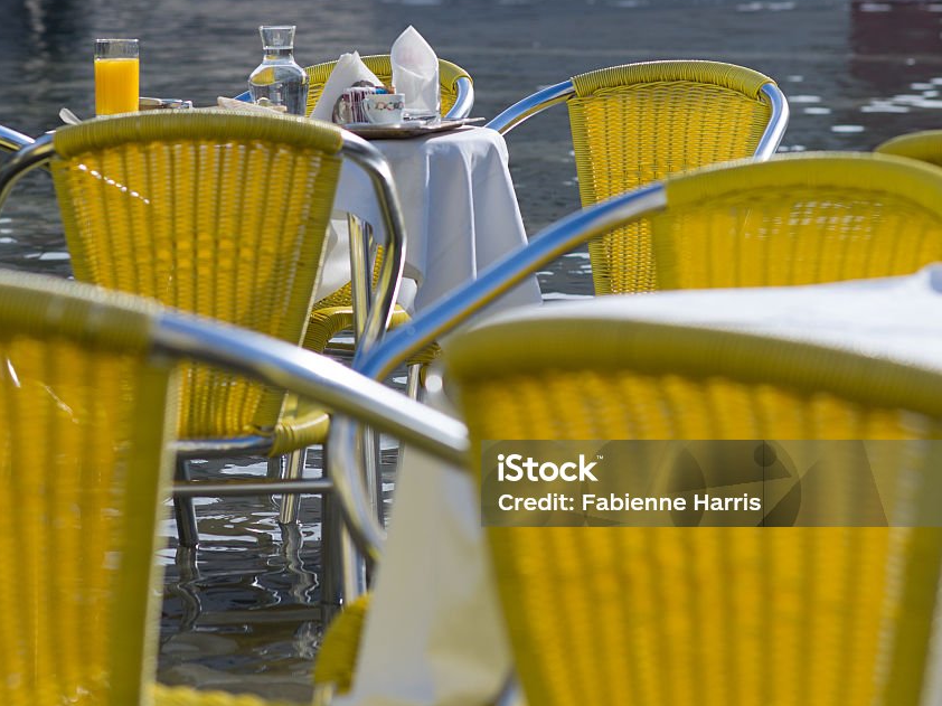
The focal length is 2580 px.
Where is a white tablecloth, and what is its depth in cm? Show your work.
Location: (441, 212)
Opposite edges: (332, 223), (518, 205)
Size in the image = √((518 - 332)² + (223 - 205)²) = 187 px
Physical size ≈ 29.4 cm
Depth = focal length · physical size / size in the image = 2580 · 29.4 / 187 = 405.6 cm
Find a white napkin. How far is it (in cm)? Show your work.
Location: (416, 74)
Opposite edges: (405, 28), (426, 115)
Size in the image = √((426 - 405)² + (115 - 28)²) = 89 px
Physical size ≈ 15.1 cm
Depth = focal length · physical size / size in the image = 2580 · 15.1 / 89 = 437.7 cm
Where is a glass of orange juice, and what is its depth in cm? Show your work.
Location: (116, 75)
Opposite edges: (114, 114), (118, 38)
Size in the image = √((118 - 114)² + (114 - 38)²) = 76 px
Physical size ≈ 11.9 cm
Depth = focal length · physical size / size in the image = 2580 · 11.9 / 76 = 404.0 cm
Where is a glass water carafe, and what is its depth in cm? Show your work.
Location: (280, 71)
Opposite edges: (273, 25), (285, 111)
Size in the image = √((285 - 273)² + (111 - 25)²) = 87 px
Physical size ≈ 14.3 cm
Depth = focal length · physical size / size in the image = 2580 · 14.3 / 87 = 424.1 cm
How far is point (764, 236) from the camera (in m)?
3.20
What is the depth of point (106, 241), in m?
3.52
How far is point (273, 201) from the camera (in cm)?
349.5
